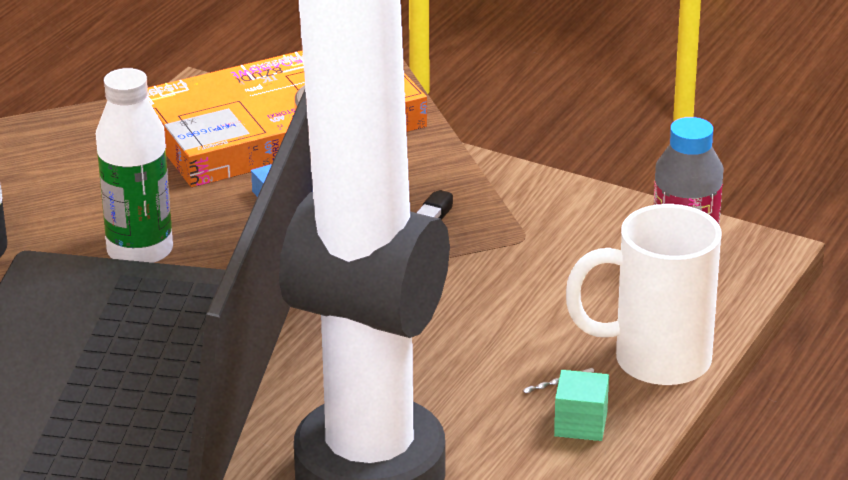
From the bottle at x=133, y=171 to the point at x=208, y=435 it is thirty-four centimetres.
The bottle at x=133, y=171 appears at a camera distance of one hundred seventy-four centimetres.
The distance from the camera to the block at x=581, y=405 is one hundred sixty centimetres.
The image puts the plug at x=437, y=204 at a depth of one hundred eighty-three centimetres.
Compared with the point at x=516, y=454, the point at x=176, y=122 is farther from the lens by thirty centimetres.
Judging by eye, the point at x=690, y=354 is one hundred sixty-five centimetres from the camera.
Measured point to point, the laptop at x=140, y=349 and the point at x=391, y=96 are thirty-seven centimetres apart.
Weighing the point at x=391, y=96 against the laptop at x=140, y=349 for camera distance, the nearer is the point at x=391, y=96.
